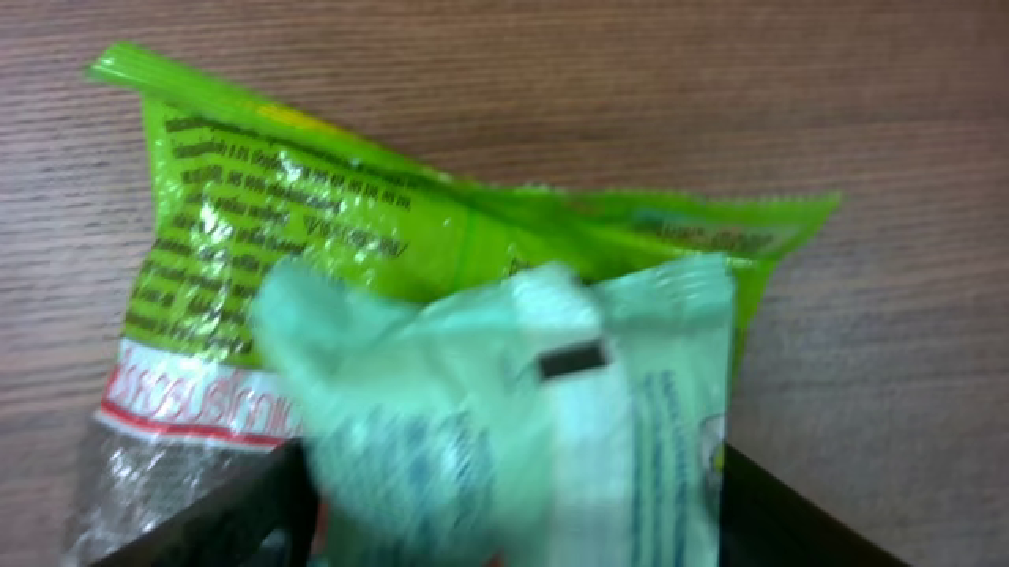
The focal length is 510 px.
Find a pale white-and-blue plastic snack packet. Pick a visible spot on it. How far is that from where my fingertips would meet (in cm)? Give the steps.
Where the fingertips would meet: at (500, 466), depth ~ 9.5 cm
Pale white-and-blue plastic snack packet: at (513, 403), depth ~ 7.4 cm
Forward = object depth - fingertip depth = 7.4 - 9.5 = -2.1 cm
Right of the fingertips ~ 0.2 cm
Down from the fingertips ~ -1.7 cm
Distance = sqrt(forward**2 + right**2 + down**2) = sqrt((-2.1)**2 + 0.2**2 + (-1.7)**2) = 2.7 cm
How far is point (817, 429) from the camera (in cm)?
13.7
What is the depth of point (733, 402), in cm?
13.5
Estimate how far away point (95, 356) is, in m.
0.120
